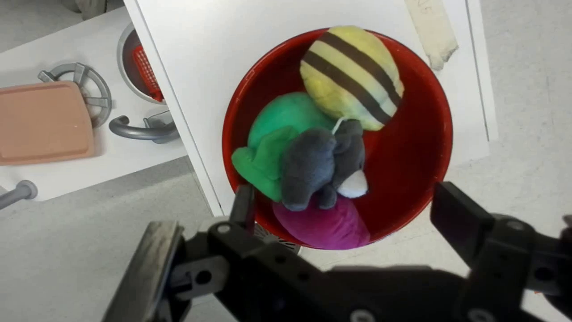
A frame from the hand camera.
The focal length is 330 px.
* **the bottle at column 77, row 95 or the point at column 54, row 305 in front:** Bottle not visible.
* **magenta toy position in the image:** column 328, row 224
* **point-to-point distance the red bowl at column 409, row 161–the point at column 194, row 213:** 43.0 in.
* **the yellow-and-black striped toy at column 352, row 76 distance to camera:** 6.8 in.
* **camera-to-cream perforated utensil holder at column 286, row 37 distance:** Not visible.
